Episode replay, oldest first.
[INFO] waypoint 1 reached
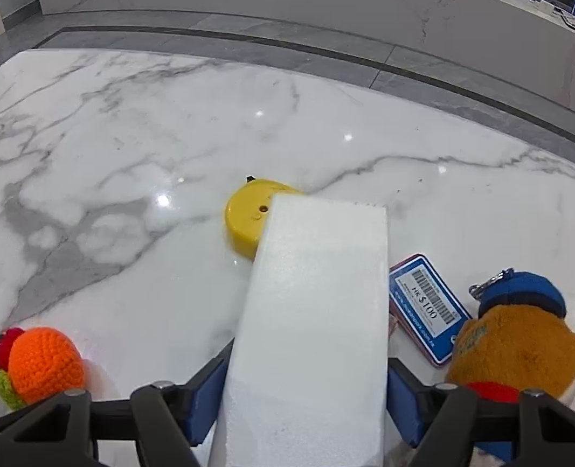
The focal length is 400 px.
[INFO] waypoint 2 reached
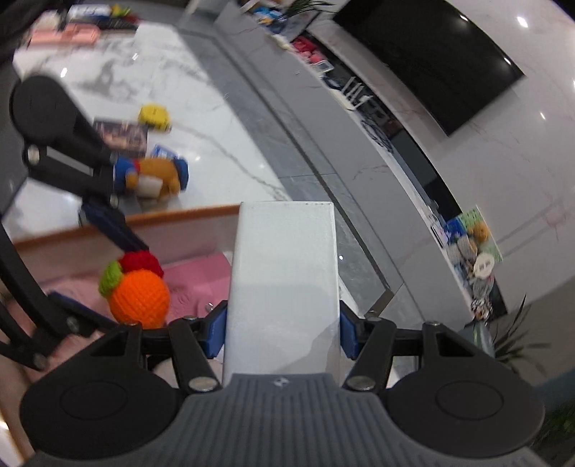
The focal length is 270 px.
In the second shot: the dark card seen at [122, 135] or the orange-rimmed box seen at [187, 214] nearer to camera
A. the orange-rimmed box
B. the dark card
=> A
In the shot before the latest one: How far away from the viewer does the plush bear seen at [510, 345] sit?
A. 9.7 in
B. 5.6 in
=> B
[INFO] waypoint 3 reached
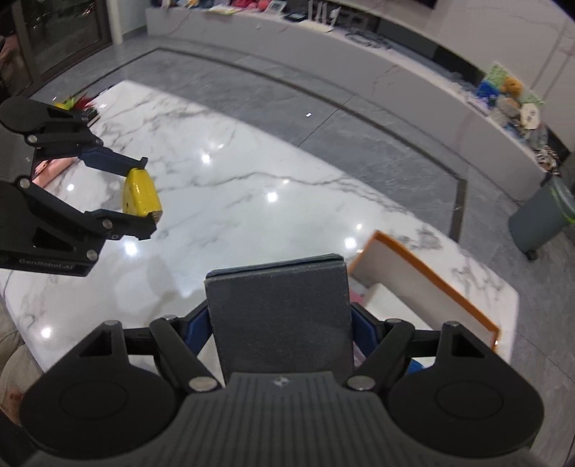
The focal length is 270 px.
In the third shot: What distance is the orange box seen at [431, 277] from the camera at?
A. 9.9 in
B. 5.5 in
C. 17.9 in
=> A
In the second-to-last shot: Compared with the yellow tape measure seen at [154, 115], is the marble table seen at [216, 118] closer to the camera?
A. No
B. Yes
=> A
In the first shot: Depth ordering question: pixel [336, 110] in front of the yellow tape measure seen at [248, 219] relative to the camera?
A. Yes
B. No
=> B
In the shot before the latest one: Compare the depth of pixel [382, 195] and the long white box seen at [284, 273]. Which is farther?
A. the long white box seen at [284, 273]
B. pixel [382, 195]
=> B
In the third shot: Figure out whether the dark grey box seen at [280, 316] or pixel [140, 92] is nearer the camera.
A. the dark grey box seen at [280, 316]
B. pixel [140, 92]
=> A
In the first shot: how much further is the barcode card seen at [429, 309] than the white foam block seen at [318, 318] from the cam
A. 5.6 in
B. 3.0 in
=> B
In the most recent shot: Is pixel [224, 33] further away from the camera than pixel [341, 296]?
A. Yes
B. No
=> A
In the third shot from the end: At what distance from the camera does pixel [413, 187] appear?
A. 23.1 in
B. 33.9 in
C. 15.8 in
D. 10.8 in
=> D
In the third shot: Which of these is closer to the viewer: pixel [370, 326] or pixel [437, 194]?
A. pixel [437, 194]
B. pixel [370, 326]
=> B
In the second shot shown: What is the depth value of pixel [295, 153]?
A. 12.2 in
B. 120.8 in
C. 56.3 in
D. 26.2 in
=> C
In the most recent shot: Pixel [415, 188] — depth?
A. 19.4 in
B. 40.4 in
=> B
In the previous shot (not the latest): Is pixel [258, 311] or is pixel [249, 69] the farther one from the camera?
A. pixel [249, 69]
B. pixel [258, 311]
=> A
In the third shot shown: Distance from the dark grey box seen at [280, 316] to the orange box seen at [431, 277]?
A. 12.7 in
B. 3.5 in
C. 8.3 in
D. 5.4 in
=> C
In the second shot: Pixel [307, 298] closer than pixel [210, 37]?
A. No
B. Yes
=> B
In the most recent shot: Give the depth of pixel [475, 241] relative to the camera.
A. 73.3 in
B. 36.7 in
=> B
